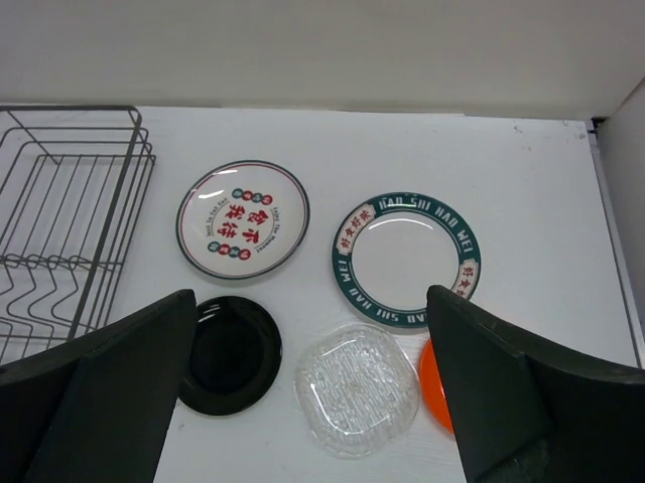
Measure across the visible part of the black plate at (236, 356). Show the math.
Physical size ~ 14.6 cm
Edges: (221, 415), (246, 299)
Apparent size = sqrt((246 - 221)**2 + (415 - 299)**2) = 119 px
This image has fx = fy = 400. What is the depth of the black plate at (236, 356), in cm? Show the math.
Distance = focal length * physical size / apparent size = 400 * 14.6 / 119 = 49.1 cm
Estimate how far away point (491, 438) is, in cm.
9.2
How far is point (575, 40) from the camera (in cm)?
51.2
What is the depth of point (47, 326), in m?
0.552
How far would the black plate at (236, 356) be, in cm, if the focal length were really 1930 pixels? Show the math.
Distance = focal length * physical size / apparent size = 1930 * 14.6 / 119 = 236.8 cm
